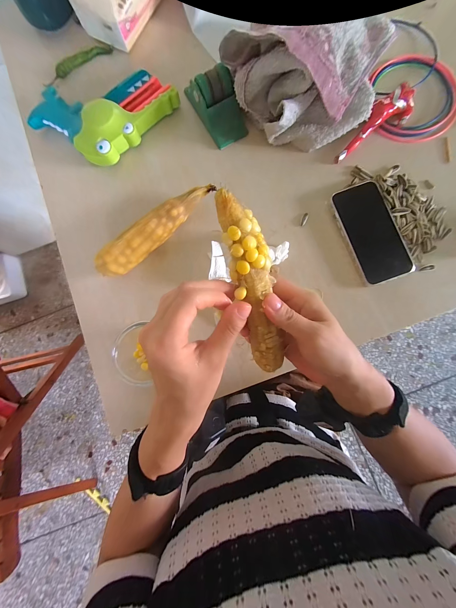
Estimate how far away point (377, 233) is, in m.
0.311
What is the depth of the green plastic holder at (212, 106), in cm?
32.9
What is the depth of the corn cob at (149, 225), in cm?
31.8
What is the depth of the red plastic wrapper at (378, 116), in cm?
32.1
